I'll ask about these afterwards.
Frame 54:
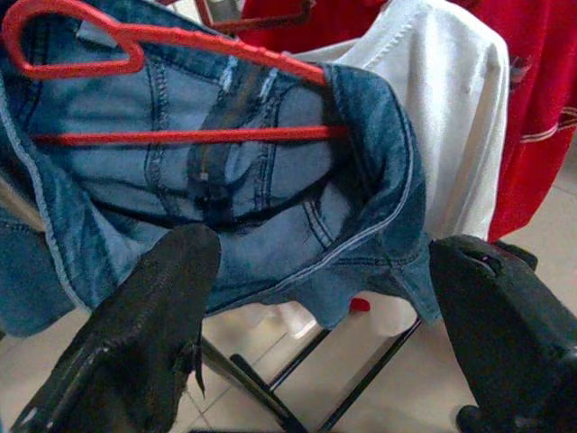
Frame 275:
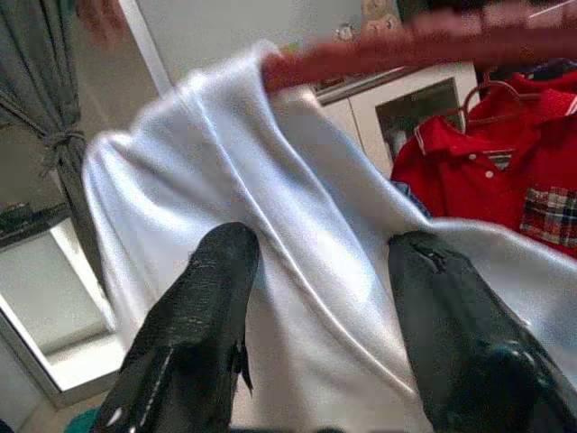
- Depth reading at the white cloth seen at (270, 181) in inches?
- Around 3.9 inches.
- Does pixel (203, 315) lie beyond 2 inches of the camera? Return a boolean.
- True
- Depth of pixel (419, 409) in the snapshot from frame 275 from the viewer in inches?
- Around 3.3 inches.
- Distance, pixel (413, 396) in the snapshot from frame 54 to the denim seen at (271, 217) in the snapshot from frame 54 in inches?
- Around 28.7 inches.
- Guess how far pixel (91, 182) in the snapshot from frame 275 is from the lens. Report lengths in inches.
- Around 4.5 inches.
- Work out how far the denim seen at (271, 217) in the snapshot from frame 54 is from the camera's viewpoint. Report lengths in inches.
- Around 10.4 inches.
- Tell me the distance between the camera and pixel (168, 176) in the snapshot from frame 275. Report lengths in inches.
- Around 4.3 inches.
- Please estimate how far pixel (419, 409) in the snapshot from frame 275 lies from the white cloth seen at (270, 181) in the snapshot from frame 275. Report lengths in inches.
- Around 2.6 inches.
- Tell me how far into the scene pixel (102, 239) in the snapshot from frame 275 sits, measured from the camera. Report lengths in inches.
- Around 4.7 inches.
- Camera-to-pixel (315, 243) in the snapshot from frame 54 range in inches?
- Around 9.8 inches.
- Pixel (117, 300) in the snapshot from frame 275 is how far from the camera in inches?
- Around 4.6 inches.
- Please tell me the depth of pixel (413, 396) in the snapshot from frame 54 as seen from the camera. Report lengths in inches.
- Around 31.6 inches.
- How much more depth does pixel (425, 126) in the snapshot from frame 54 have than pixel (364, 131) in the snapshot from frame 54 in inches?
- Around 3.6 inches.
